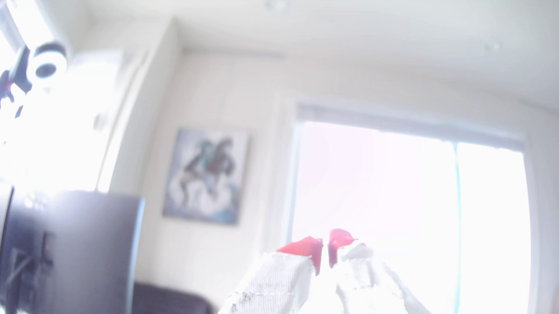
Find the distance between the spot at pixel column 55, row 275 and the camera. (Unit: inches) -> 22.7 inches.
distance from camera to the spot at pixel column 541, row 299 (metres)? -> 1.314 metres.
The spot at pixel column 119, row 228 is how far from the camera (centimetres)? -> 64.3 centimetres.
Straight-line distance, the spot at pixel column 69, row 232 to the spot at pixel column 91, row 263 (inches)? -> 3.7 inches.
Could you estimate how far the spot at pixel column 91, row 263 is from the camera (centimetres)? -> 60.3 centimetres.
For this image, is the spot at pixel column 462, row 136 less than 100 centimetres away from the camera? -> Nope.
